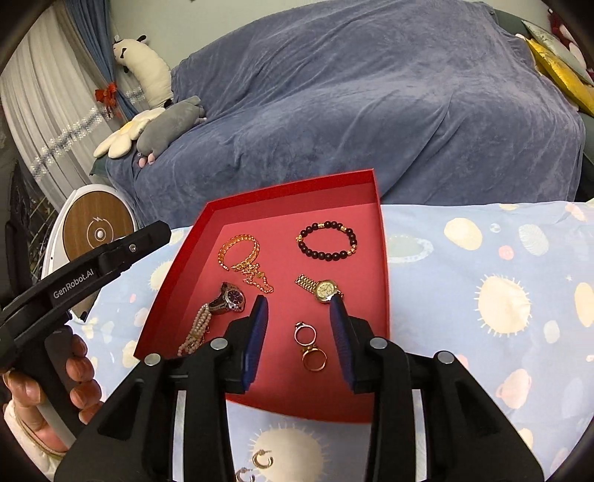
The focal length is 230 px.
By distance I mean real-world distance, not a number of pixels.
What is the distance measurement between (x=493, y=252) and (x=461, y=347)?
0.361 ft

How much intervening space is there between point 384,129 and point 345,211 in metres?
0.422

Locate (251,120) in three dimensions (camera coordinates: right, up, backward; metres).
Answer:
(-0.174, 0.454, -0.765)

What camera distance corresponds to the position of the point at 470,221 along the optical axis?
208mm

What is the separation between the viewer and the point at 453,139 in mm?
489

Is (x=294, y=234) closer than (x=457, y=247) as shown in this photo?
No

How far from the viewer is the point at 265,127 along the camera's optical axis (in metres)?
0.668

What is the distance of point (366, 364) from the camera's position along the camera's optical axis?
2.78 inches

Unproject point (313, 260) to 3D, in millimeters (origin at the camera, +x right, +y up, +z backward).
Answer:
(18, -22, -246)

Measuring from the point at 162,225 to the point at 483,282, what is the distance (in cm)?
27.7

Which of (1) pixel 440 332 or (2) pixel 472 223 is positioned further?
(2) pixel 472 223

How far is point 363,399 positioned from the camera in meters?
0.138

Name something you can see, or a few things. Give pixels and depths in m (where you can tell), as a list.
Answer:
- gold watch [321, 289]: 0.203 m
- silver watch [228, 299]: 0.228 m
- pearl string [195, 330]
- dark bead bracelet [327, 241]
- red tray [178, 260]: 0.259 m
- silver ring [305, 333]

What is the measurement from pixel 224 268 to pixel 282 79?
3.068 feet

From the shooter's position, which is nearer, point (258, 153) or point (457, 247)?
point (457, 247)

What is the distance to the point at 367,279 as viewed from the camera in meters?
0.208

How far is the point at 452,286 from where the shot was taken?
172mm

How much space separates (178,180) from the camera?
0.846 metres
